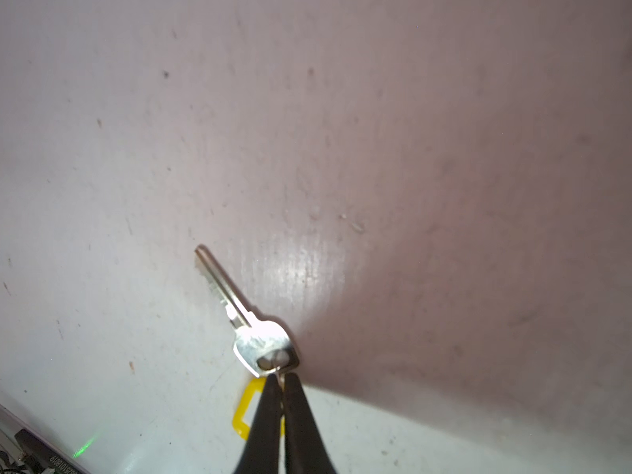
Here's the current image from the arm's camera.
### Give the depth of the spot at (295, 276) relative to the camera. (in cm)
~8.3 cm

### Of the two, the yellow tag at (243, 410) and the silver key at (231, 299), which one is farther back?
the yellow tag

